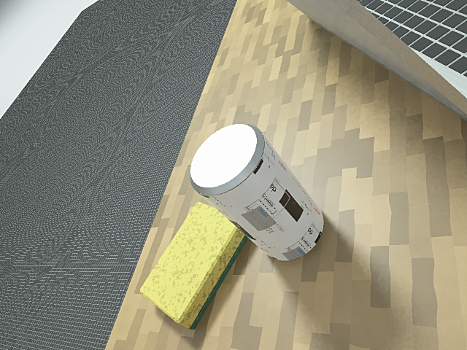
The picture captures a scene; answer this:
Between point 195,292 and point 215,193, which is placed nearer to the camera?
point 215,193

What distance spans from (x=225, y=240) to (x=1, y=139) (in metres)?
4.29

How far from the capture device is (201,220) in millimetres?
389

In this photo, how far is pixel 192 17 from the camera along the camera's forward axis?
2.88 m

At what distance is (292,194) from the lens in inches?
11.25

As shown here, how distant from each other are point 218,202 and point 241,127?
5.9 cm

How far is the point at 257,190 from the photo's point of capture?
0.26 metres

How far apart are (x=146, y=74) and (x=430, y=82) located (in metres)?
2.67

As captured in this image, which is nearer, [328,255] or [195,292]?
[328,255]

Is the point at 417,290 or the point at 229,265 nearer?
the point at 417,290

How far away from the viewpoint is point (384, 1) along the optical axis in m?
0.46

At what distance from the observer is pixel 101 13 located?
4.76 meters

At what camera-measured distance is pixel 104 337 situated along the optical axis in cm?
140.0

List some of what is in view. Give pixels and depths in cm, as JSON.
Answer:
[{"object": "can", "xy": [257, 192], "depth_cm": 26.0}]

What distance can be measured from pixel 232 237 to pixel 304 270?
7.7 centimetres

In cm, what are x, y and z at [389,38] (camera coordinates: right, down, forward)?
(9.2, -8.1, 21.7)

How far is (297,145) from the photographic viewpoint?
41.2 cm

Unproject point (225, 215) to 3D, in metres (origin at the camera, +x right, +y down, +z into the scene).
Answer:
(-0.007, 0.032, 0.286)
